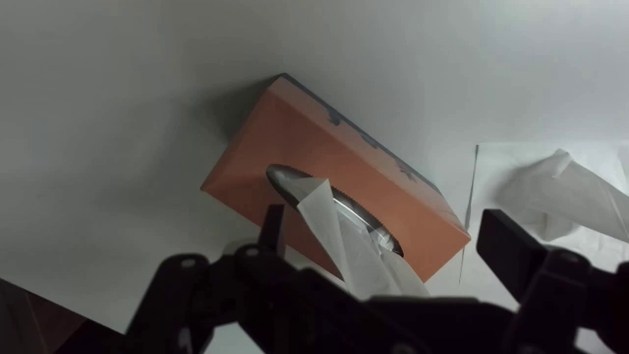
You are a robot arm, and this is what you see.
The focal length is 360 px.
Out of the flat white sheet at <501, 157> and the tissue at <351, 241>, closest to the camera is the tissue.
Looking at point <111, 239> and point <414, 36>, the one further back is point <111, 239>.
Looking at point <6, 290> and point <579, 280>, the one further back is point <6, 290>.
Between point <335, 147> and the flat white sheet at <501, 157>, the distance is 24.2 centimeters.
